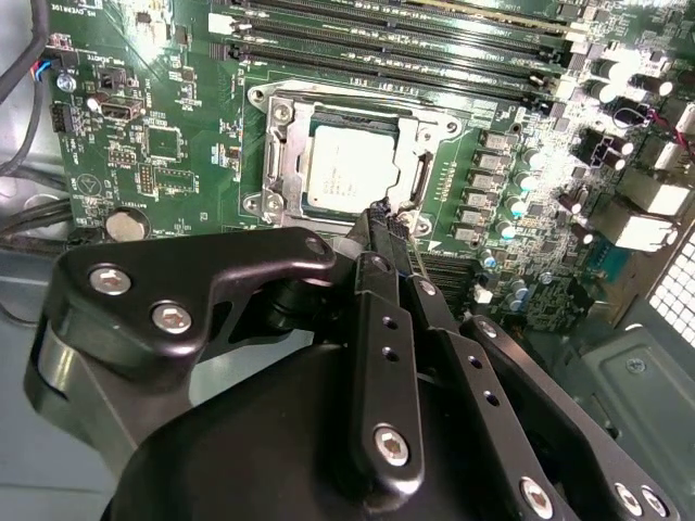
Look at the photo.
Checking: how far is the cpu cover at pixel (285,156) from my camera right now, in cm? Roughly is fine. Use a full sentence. In camera coordinates, the cpu cover at pixel (285,156) has a depth of 21 centimeters.
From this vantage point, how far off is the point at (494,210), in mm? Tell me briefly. The point at (494,210) sits 234 millimeters from the camera.
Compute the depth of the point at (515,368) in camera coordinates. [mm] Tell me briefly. The point at (515,368) is at a depth of 106 millimeters.
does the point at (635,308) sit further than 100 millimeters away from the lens Yes.
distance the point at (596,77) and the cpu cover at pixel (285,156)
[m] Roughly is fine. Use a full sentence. The actual distance between the point at (596,77) and the cpu cover at pixel (285,156) is close to 0.15 meters.
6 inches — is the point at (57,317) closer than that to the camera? Yes.
